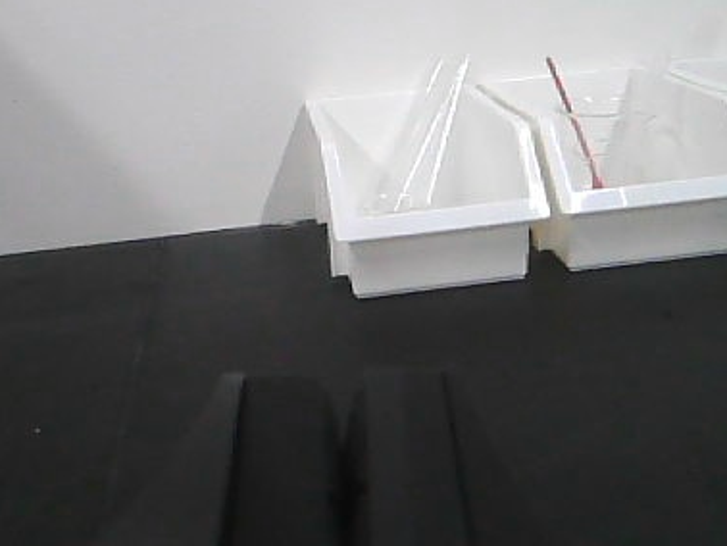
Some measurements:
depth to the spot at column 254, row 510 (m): 0.090
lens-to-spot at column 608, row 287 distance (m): 0.676
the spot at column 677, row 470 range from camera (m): 0.466
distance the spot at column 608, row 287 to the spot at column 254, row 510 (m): 0.614
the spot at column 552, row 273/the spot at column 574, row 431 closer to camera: spot at column 574, row 431
